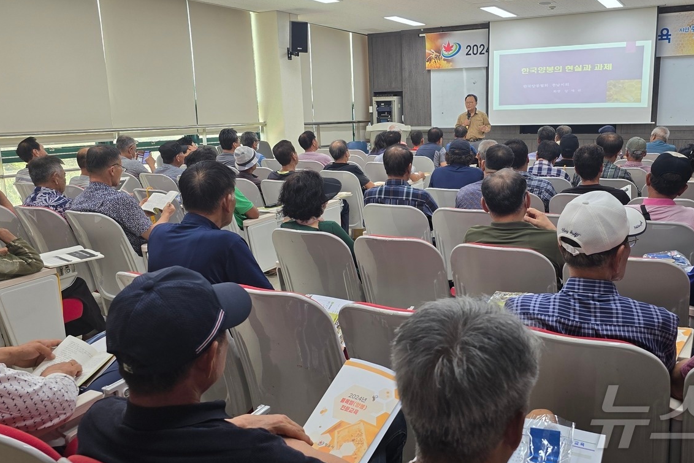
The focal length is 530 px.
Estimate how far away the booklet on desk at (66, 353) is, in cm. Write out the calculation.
Edges: (32, 374), (112, 355)
Actual size ≈ 27.7 cm
Size in the image = sqrt((112 - 32)^2 + (374 - 355)^2) = 82 px
Depth = focal length * actual size / size in the image = 530 * 27.7 / 82 = 179.0 cm
